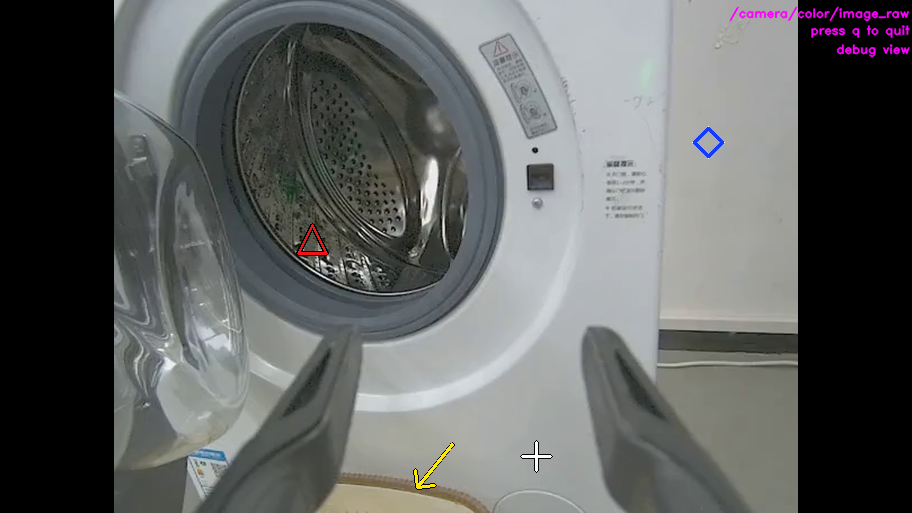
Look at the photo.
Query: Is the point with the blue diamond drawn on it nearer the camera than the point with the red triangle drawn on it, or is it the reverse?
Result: point with the red triangle drawn on it
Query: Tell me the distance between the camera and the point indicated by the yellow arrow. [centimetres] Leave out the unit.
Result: 60.2
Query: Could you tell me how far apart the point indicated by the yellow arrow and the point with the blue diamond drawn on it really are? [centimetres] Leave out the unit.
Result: 69.6
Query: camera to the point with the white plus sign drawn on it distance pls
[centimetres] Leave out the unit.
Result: 56.1
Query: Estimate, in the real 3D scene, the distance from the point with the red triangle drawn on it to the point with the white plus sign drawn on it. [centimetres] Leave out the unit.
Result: 42.8
